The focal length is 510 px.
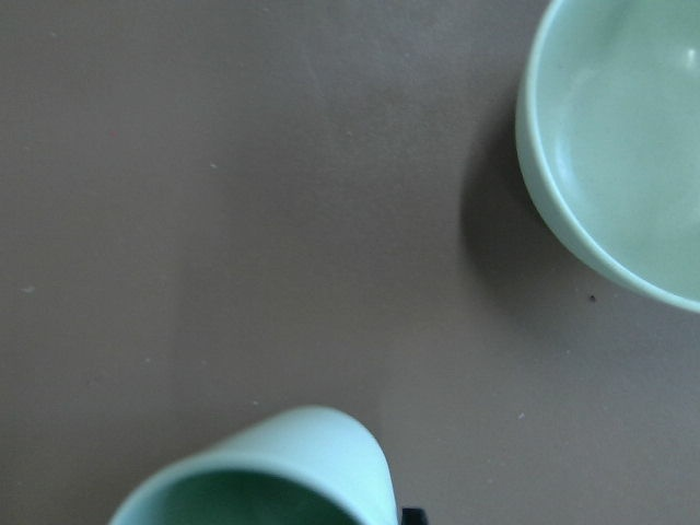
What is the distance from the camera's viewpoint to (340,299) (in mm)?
212

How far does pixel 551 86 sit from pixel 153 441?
211 mm

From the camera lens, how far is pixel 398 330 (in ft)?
0.695

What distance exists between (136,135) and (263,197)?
59 millimetres

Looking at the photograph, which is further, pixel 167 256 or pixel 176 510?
pixel 167 256

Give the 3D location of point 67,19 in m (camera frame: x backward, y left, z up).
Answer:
(-0.214, 0.121, 0.103)

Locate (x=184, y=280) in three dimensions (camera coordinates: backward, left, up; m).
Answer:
(-0.210, 0.069, -0.008)

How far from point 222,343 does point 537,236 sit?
14.0 cm

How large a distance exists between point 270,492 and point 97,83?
18.4 cm

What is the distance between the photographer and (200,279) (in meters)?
0.210

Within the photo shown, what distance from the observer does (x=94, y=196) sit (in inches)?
8.28

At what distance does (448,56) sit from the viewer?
0.721ft

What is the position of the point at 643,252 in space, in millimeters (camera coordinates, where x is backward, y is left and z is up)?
(-203, -118, 4)

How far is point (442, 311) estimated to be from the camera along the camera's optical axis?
21.3cm

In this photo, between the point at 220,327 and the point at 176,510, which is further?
the point at 220,327

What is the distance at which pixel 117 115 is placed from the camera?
213 millimetres

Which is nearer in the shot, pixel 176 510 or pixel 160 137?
pixel 176 510

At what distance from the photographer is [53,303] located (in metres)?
0.207

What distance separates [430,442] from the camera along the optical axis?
0.686 feet

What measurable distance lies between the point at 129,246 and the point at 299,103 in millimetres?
93

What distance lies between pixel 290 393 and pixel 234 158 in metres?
0.101
